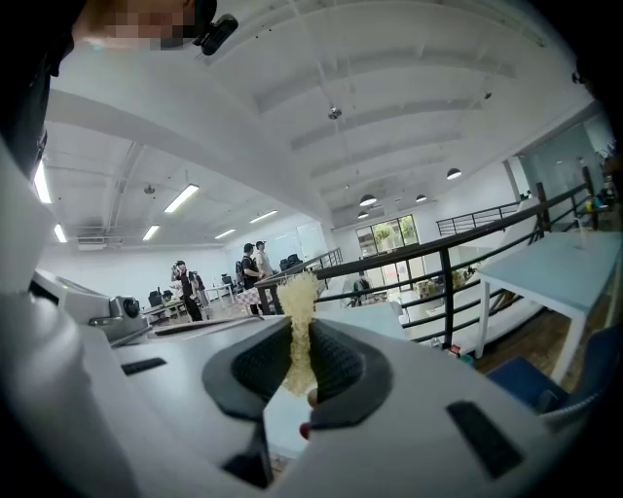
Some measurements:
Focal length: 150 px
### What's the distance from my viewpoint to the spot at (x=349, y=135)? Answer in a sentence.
The estimated depth of the spot at (x=349, y=135) from the camera is 291.2 centimeters.

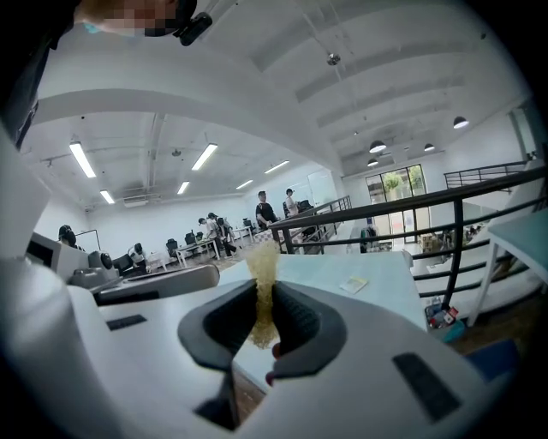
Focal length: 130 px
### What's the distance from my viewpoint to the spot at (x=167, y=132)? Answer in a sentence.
The estimated depth of the spot at (x=167, y=132) from the camera is 219.3 centimeters.

